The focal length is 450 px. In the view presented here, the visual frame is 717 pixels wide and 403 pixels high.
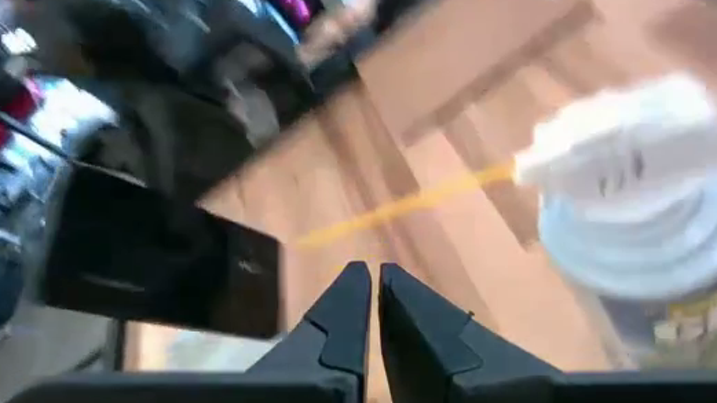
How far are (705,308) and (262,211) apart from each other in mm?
465

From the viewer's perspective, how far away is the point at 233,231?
28.3 centimetres

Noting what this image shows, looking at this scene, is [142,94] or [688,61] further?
[688,61]

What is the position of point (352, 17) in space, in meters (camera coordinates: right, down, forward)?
(-0.009, -0.254, 0.618)

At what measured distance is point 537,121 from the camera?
15.44 inches

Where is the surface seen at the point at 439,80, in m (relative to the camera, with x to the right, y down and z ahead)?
(0.085, -0.128, 0.480)

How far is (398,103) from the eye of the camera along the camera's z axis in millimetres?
497

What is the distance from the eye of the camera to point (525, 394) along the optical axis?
0.042 metres

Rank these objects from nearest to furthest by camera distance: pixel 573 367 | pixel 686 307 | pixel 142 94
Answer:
1. pixel 686 307
2. pixel 142 94
3. pixel 573 367

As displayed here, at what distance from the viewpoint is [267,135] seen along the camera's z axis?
60.7cm

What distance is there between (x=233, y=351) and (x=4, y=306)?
396.0 cm

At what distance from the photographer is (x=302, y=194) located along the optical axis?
1.725ft

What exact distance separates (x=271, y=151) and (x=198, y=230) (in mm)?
351

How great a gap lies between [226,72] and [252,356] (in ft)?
0.879

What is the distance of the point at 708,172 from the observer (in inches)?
5.55

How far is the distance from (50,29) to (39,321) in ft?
11.829

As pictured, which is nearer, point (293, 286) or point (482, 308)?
point (482, 308)

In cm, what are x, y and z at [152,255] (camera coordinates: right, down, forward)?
(-11.4, 3.0, 23.9)

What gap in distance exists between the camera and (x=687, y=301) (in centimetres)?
15.3

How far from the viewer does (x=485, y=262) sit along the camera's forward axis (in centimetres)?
36.0

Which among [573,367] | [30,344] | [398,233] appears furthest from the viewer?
[30,344]

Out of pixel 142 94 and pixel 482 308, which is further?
pixel 482 308

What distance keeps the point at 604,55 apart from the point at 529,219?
159 millimetres
